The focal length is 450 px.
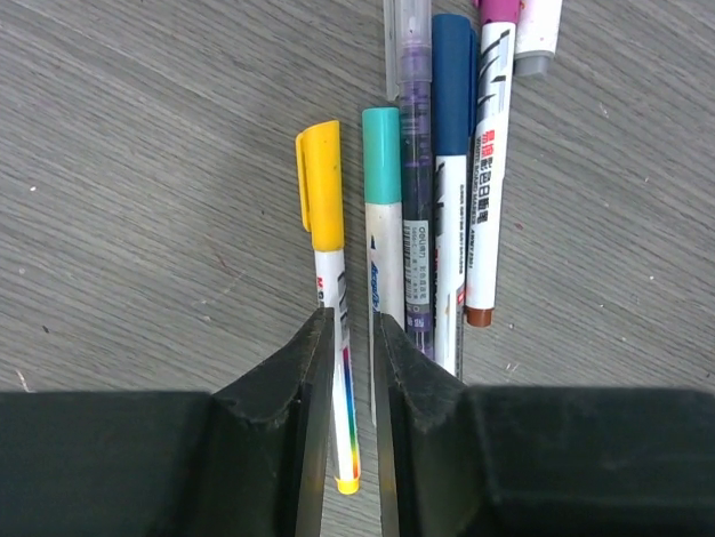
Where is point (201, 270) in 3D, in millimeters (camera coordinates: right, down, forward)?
(-56, 1, 161)

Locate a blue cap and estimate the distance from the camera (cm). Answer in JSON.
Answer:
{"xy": [451, 87], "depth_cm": 13.8}

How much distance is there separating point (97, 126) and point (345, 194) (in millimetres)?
85

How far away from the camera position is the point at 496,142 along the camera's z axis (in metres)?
0.144

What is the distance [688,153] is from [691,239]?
32 millimetres

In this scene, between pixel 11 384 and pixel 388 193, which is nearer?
pixel 388 193

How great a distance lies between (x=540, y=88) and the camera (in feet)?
0.490

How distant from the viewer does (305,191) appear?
0.150 metres

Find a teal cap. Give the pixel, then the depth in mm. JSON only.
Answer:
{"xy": [380, 154], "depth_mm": 143}

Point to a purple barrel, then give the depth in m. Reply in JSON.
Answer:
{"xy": [415, 109], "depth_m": 0.142}

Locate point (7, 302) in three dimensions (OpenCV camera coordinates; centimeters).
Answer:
(-12.7, 1.2, 16.1)

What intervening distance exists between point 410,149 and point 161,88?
0.083m

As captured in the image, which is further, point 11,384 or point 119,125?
point 11,384

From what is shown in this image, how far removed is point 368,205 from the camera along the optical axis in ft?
0.495

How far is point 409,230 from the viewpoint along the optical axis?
0.497 ft

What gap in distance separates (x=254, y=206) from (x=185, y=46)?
0.054 metres

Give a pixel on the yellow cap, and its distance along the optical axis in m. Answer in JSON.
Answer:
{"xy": [321, 183], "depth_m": 0.144}

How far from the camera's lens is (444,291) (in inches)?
6.20

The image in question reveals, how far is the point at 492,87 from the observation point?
0.140m

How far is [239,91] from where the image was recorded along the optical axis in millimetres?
146
